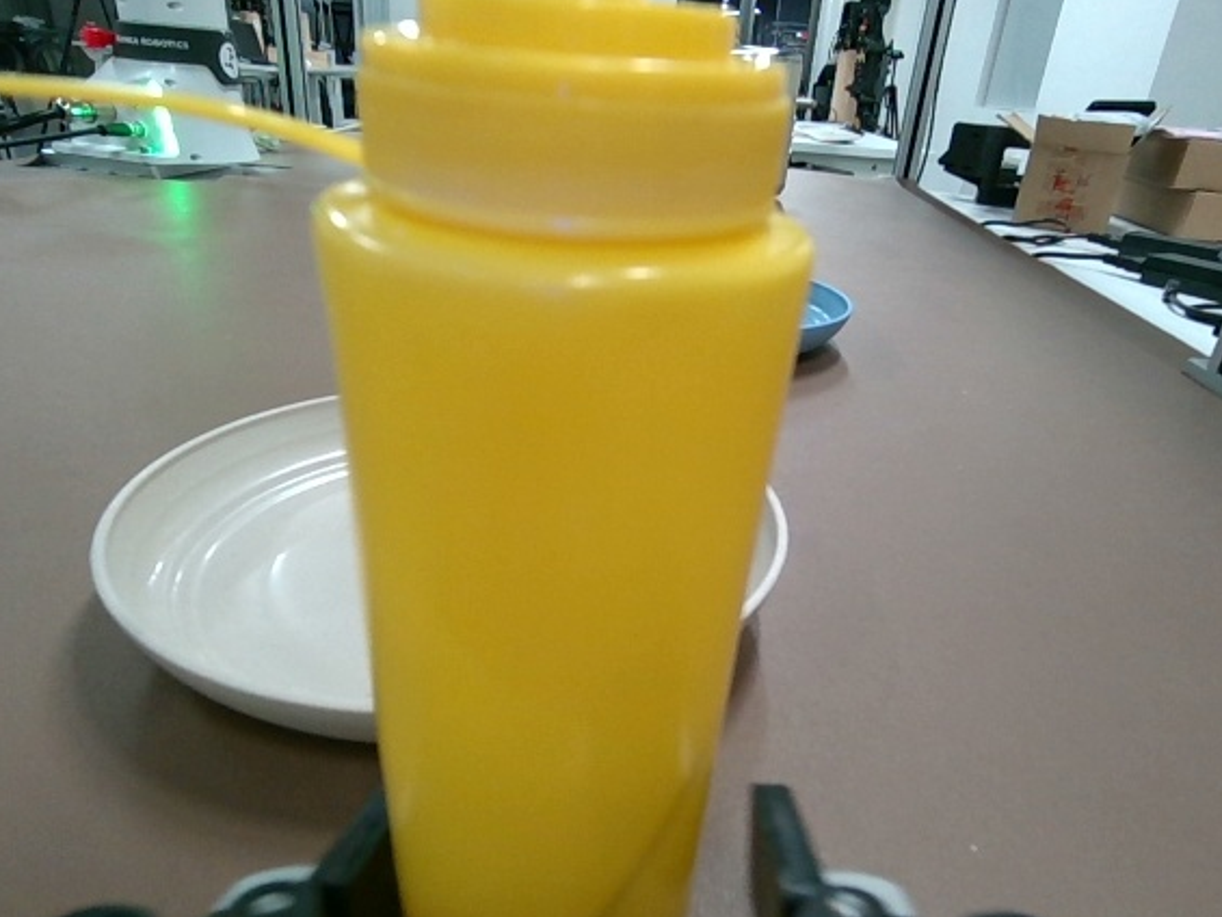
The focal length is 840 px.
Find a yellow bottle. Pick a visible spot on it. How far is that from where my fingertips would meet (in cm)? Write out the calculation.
Where the fingertips would meet: at (590, 821), depth ≈ 16.4 cm
Yellow bottle: at (565, 273), depth ≈ 6.1 cm
Forward = object depth − fingertip depth = 6.1 − 16.4 = -10.3 cm
Right of the fingertips ≈ 0.5 cm
Down from the fingertips ≈ -7.7 cm
Straight-line distance = √(forward² + right² + down²) = √((-10.3)² + 0.5² + (-7.7)²) = 12.9 cm
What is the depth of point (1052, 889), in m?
0.18
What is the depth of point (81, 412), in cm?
35.3
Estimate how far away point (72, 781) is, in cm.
18.2
